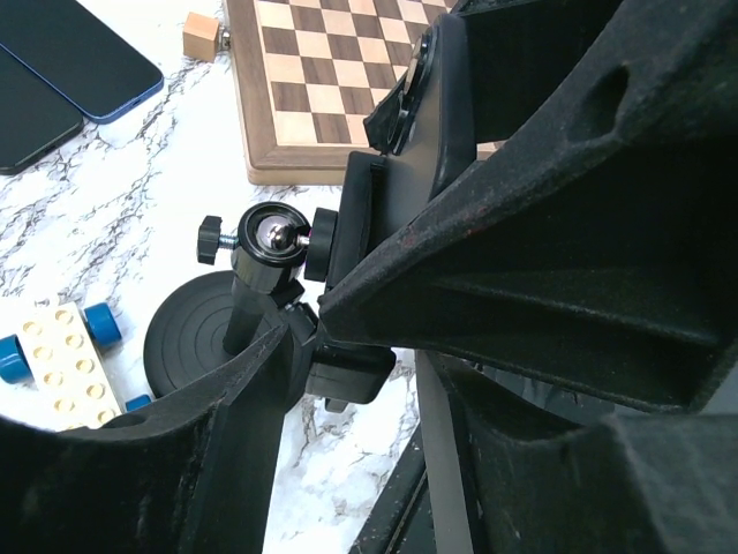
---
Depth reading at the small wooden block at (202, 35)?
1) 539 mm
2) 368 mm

2)

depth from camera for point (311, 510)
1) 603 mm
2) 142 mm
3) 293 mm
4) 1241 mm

3)

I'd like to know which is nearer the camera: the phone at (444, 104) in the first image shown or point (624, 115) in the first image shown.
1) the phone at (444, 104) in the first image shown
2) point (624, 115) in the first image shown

2)

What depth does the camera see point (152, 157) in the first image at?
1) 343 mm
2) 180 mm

1)

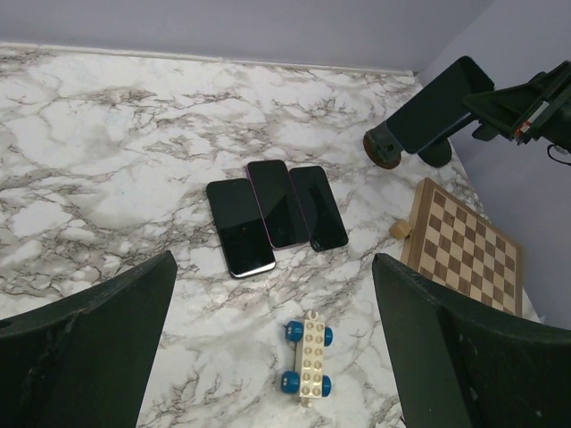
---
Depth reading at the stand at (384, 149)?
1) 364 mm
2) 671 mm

2)

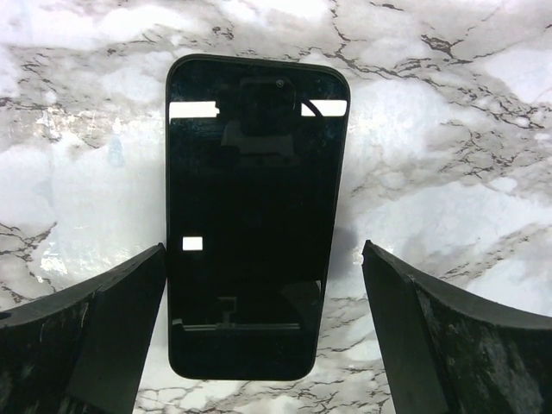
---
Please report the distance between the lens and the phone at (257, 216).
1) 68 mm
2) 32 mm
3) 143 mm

3)

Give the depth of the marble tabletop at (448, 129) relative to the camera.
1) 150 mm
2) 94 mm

1)

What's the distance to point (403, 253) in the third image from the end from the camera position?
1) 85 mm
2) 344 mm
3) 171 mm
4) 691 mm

1)

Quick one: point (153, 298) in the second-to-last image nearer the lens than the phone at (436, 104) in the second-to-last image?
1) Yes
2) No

1)

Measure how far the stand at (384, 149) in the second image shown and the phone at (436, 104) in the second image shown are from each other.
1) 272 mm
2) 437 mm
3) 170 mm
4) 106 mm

3)

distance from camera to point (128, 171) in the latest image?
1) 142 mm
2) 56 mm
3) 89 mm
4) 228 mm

1)

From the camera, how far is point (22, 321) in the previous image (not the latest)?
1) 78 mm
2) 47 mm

1)

